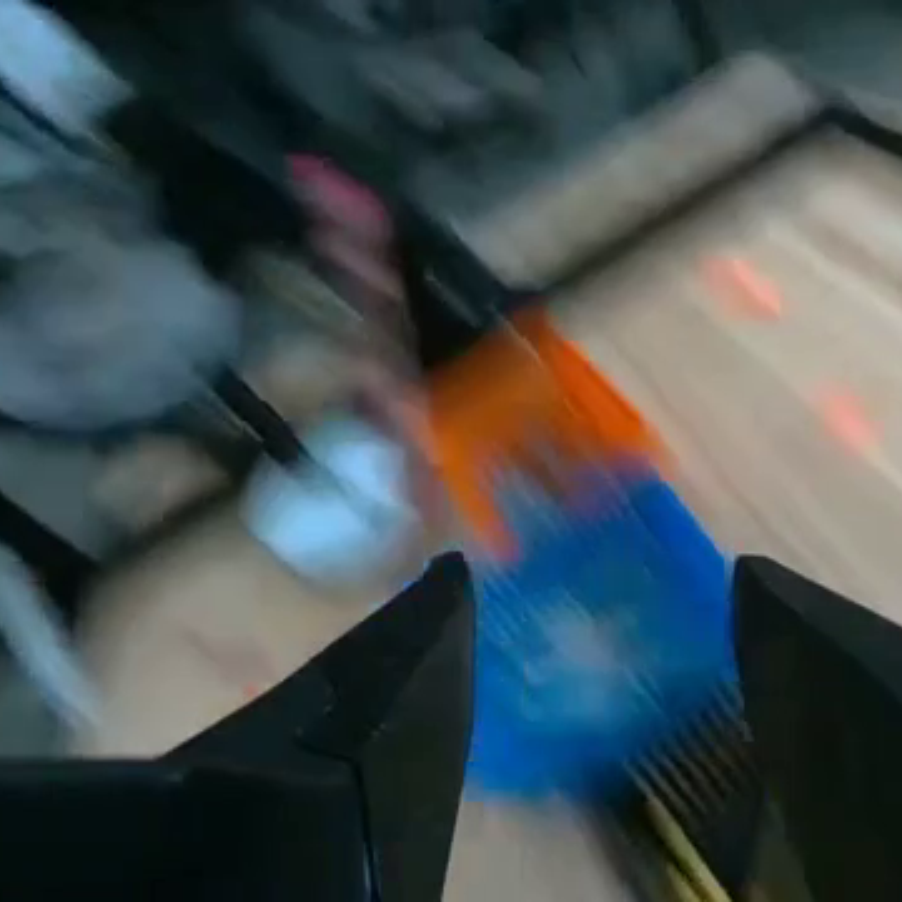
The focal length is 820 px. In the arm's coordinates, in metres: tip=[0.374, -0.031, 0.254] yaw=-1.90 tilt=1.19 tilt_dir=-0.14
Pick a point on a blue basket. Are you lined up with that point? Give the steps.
Blue basket: at (610, 587)
Where the gripper would land if lowered straight down: below the picture
Error right in the picture ≈ -0.085 m
Error up in the picture ≈ 0.188 m
Picture right, in the arm's axes = (cos(yaw), sin(yaw)) = (cos(-1.90), sin(-1.90)) = (-0.323, -0.946)
Picture up, in the arm's axes = (-sin(yaw), cos(yaw)) = (0.946, -0.323)
Move = error right · picture right + error up · picture up = -0.085 · (-0.323, -0.946) + 0.188 · (0.946, -0.323) = (0.205, 0.020) m
New position = tip + move = (0.374, -0.031) + (0.205, 0.020) = (0.579, -0.011) m
Distance to move = √(0.205² + 0.020²) = 0.206 m
Lined up (within 0.02 m)? 0.206 ≥ 0.02, so no
